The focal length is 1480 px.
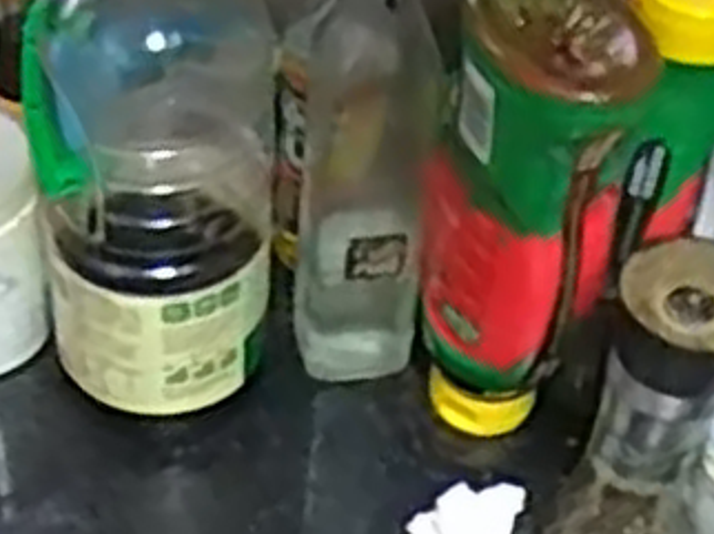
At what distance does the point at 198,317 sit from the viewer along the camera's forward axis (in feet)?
2.197

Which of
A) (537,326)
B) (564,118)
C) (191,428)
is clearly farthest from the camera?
(191,428)

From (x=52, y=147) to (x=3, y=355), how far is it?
0.430ft

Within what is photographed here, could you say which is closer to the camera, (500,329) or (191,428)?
(500,329)

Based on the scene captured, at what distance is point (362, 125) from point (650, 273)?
0.177m

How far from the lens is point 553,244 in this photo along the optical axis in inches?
25.34

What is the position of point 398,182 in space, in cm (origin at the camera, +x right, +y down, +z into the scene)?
(2.0, -4.2, 73.7)

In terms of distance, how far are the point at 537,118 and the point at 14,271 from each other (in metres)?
0.278

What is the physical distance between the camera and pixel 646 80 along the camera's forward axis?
1.921 feet

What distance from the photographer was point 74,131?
0.669 metres

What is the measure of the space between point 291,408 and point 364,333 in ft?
0.182

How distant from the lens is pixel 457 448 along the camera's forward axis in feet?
2.523

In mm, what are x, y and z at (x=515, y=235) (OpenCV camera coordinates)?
(68, -13, 647)

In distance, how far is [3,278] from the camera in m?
0.717

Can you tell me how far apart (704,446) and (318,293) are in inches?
8.26

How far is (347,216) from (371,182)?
24mm

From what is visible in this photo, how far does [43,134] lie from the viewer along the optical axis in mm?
670

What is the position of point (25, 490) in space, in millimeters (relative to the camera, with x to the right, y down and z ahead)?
(-172, 116, 759)

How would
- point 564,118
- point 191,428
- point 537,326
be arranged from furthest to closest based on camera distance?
1. point 191,428
2. point 537,326
3. point 564,118

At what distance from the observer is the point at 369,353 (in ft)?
2.533

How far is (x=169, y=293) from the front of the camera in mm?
654

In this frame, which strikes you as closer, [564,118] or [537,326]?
[564,118]
